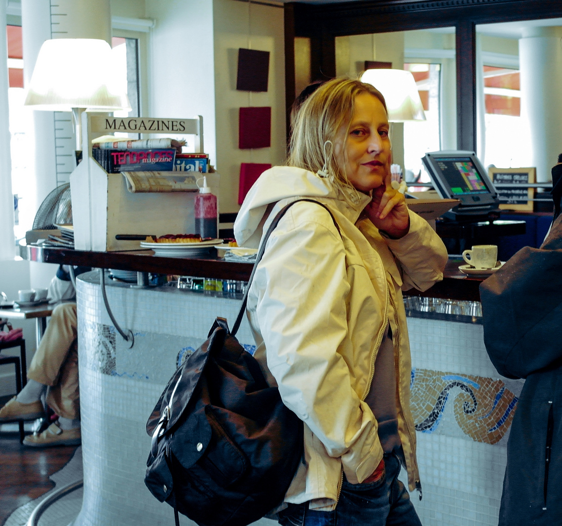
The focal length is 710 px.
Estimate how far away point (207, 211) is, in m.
2.50
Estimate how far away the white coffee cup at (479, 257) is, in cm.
180.3
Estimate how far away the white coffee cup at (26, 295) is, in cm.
390.8
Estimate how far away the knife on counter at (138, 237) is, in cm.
243.4
